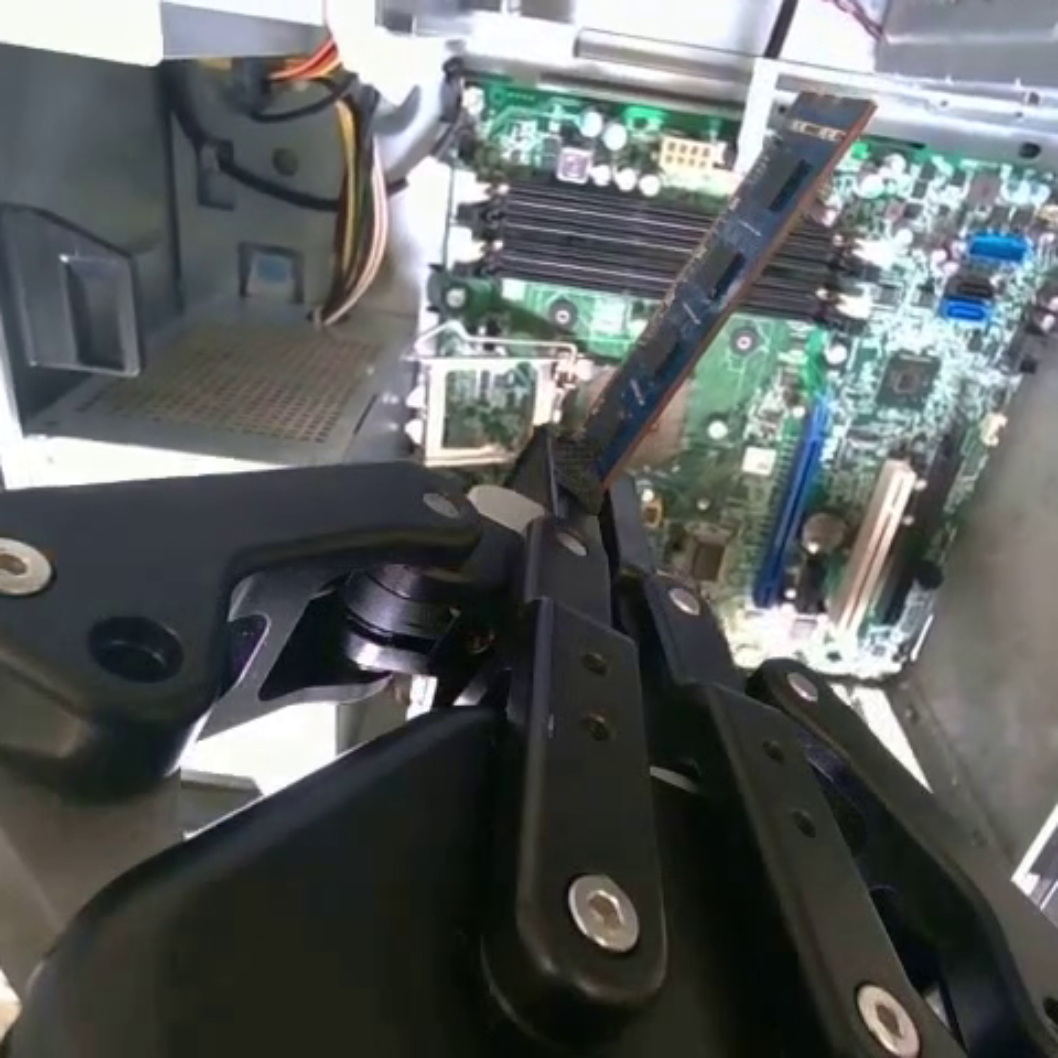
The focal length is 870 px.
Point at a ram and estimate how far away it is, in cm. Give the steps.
Location: (732, 232)
Endpoints: (569, 486), (840, 98)
Apparent span = √((840 − 569)² + (486 − 98)²) = 473 px
Physical span ≈ 7.4 cm
Depth = focal length × physical span / apparent span = 870 × 7.4 / 473 = 13.6 cm
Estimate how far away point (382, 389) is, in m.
0.291
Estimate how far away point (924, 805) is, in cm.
10.1
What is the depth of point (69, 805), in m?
0.064
